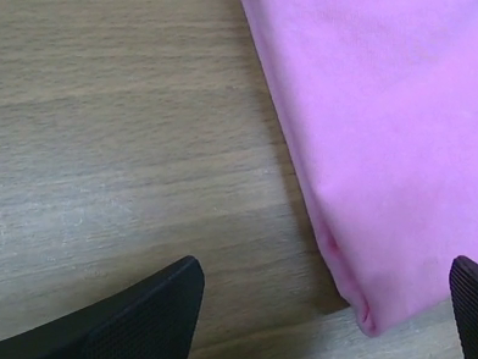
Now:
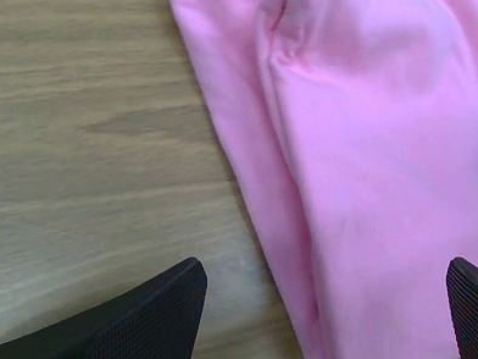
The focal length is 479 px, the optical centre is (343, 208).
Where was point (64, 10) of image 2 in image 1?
out of view
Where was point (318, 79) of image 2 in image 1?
out of view
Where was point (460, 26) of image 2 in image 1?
out of view
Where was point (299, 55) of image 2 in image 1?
out of view
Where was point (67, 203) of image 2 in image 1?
out of view
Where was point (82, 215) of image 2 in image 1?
out of view
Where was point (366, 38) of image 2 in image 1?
out of view
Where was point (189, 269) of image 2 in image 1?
on the gripper
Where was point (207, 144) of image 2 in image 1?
out of view
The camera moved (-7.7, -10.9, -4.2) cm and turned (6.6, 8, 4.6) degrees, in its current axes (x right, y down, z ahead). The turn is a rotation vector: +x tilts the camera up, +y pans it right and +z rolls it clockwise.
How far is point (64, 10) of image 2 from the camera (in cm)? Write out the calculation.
Same point in image 1: out of view, so can't triangulate
Depth ~ 19.3 cm
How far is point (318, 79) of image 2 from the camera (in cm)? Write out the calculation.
Same point in image 1: out of view, so can't triangulate
Depth ~ 20.0 cm
